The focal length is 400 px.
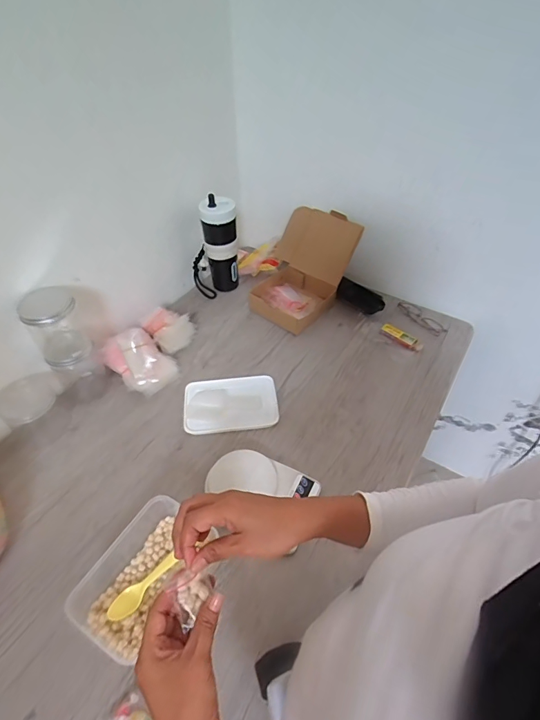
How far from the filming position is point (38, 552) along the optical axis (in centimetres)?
63.5

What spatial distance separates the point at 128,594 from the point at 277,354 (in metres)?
0.53

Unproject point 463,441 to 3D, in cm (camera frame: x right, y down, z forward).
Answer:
(61.3, 25.8, 128.6)

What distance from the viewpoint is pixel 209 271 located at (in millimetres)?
1035

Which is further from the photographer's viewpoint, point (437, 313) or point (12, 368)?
point (437, 313)

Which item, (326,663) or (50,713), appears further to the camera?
(50,713)

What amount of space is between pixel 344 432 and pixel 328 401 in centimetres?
7.6

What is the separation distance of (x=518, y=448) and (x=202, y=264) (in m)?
1.05

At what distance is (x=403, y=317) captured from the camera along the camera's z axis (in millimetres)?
991

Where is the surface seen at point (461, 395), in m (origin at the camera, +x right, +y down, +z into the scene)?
(0.559, 0.104, 1.182)

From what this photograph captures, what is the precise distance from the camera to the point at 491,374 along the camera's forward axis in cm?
109.8

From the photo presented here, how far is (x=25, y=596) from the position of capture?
0.59m

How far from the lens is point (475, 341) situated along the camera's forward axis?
3.440ft

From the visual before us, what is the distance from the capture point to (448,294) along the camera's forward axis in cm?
100.0

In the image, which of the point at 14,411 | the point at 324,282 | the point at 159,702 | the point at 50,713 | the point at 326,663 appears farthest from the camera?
the point at 324,282

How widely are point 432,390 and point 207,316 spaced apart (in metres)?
0.57

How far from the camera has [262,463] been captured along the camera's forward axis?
2.341 ft

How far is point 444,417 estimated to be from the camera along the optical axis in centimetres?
126.4

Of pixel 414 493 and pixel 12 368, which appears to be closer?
pixel 414 493

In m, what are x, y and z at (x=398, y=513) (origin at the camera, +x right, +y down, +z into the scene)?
(0.130, 0.156, 0.410)

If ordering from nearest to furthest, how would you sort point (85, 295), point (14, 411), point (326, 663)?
point (326, 663) → point (14, 411) → point (85, 295)

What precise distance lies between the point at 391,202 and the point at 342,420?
1.692 ft

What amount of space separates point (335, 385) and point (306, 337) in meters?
0.15
